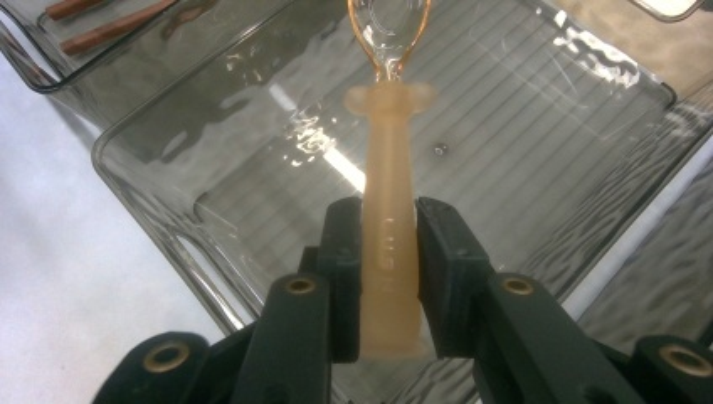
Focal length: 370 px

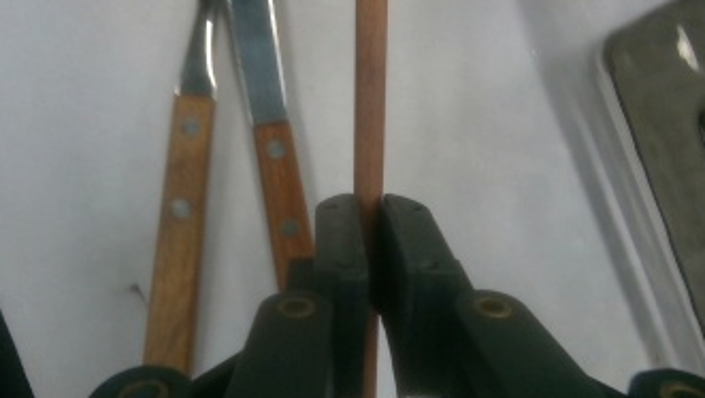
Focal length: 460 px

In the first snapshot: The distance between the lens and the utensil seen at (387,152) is 8.6 cm.
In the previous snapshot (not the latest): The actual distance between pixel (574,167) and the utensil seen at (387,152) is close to 16.8 cm.
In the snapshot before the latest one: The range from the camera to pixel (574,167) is 20.7 cm.
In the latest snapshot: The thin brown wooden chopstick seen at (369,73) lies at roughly 8.3 cm from the camera.
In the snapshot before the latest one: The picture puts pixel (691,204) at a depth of 18.3 cm.
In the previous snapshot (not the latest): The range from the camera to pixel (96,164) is 13.3 cm.
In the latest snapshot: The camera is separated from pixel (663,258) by 18.9 cm.
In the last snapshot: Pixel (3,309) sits 15.4 cm from the camera.
